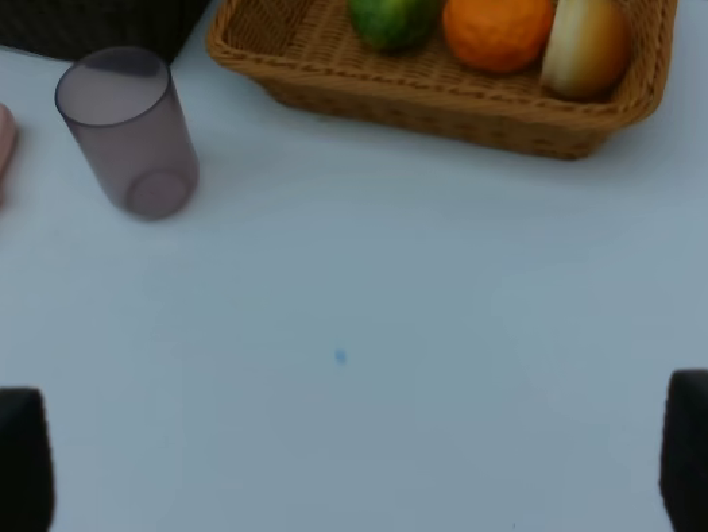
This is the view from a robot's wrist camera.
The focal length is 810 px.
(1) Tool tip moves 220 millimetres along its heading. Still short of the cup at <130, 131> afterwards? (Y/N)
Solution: Y
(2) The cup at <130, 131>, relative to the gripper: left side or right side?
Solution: Going by the photo, left.
